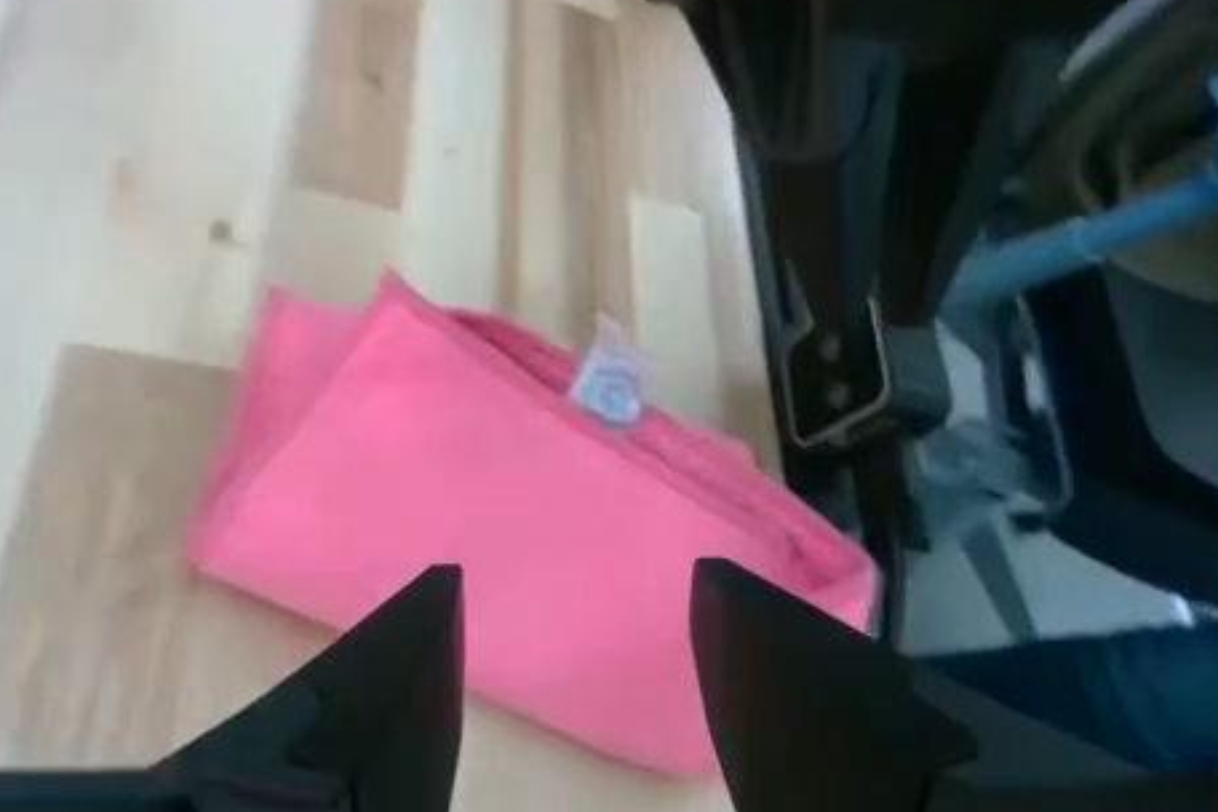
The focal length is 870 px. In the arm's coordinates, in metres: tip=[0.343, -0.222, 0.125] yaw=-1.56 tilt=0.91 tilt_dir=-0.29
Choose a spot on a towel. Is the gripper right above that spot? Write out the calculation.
Towel: pixel (514, 538)
Where the gripper would land: (352, 760)
Gap right in the image ≈ 0.031 m
Gap up in the image ≈ 0.052 m
Image right, in the arm's axes = (cos(yaw), sin(yaw)) = (cos(-1.56), sin(-1.56)) = (0.011, -1.000)
Image up, in the arm's axes = (-sin(yaw), cos(yaw)) = (1.000, 0.011)
Move = gap right * image right + gap up * image up = 0.031 * (0.011, -1.000) + 0.052 * (1.000, 0.011) = (0.052, -0.030) m
Target = tip + move = (0.343, -0.222) + (0.052, -0.030) = (0.395, -0.252) m
Length of the move = sqrt(0.052^2 + (-0.030)^2) = 0.060 m
Lined up (within 0.02 m)? 0.060 >= 0.02, so no
